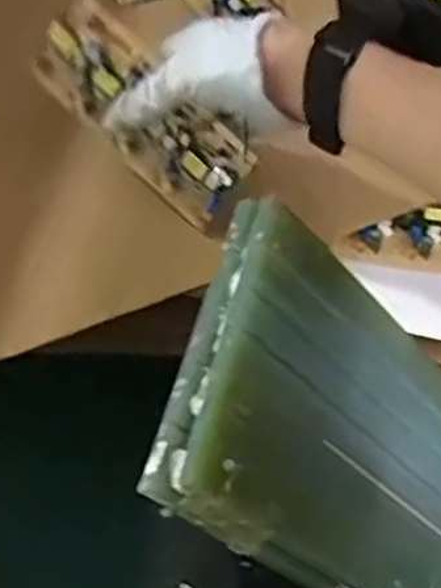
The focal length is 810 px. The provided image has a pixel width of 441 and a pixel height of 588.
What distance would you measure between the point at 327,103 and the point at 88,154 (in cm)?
21.7

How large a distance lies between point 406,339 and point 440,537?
5.21 inches

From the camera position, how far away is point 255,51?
46.4 centimetres

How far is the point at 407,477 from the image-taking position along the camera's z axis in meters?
0.490

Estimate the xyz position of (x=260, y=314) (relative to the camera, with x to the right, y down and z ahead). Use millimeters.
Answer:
(22, 12, 429)

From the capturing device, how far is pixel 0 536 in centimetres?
88.7

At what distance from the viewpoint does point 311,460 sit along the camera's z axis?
425 mm

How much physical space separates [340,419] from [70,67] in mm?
272

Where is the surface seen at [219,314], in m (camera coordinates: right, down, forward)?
(0.000, 0.012, 0.424)

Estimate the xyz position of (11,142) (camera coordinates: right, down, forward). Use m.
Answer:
(-0.143, -0.101, 0.617)

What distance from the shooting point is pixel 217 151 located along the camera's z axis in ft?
1.714

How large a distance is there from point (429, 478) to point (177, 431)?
203 millimetres

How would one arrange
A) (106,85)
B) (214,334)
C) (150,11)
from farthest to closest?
1. (150,11)
2. (106,85)
3. (214,334)

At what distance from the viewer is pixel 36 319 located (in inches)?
21.40

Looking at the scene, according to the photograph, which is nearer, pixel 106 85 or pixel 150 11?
pixel 106 85

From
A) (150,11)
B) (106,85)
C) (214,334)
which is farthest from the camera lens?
(150,11)

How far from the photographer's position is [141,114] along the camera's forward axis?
510mm

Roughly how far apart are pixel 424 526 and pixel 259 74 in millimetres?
283

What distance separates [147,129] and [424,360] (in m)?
0.230

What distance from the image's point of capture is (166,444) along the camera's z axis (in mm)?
380

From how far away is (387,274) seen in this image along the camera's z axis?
21.91 inches

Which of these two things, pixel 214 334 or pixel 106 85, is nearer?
pixel 214 334
